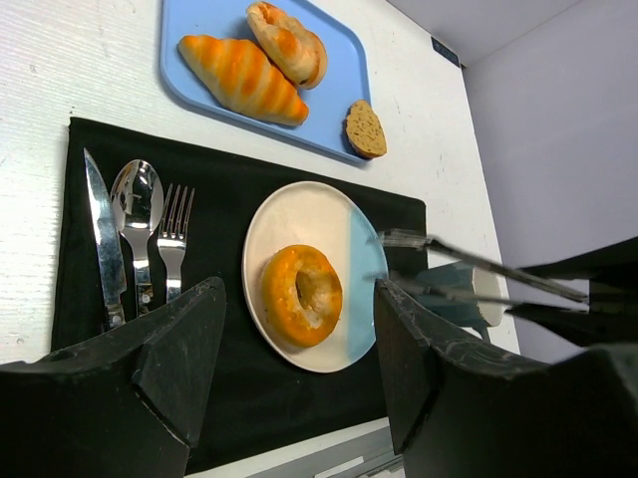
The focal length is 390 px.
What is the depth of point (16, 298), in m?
0.27
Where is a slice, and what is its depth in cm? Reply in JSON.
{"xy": [364, 129], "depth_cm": 53.4}
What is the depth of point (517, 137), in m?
0.83
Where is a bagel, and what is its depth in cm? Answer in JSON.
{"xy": [300, 286], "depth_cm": 38.4}
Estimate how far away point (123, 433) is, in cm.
7.0
